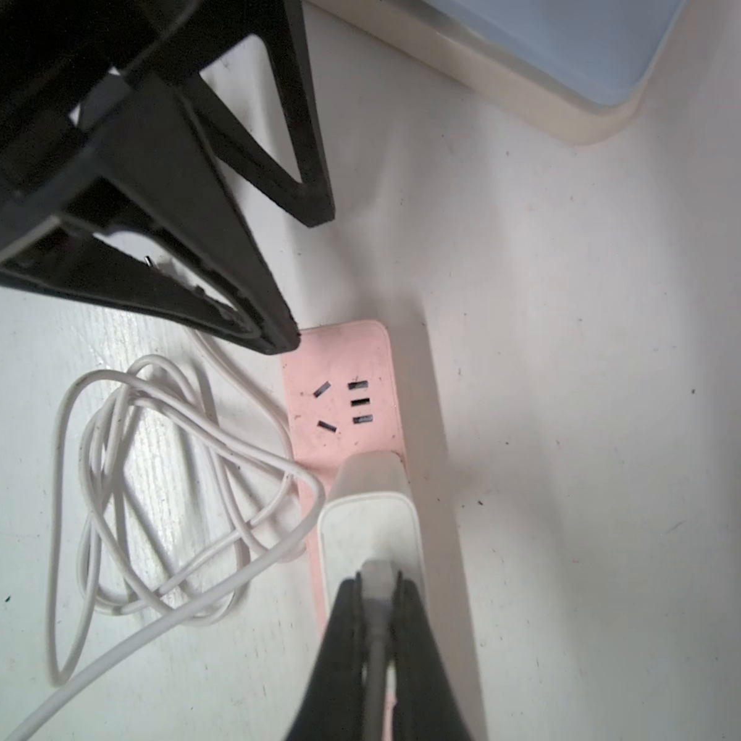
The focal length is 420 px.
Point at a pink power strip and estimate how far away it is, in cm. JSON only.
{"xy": [340, 374], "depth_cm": 15.5}
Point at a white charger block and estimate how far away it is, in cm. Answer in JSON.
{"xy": [368, 523], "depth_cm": 9.6}
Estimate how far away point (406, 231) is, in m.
0.181
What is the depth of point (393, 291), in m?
0.182
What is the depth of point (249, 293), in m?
0.101
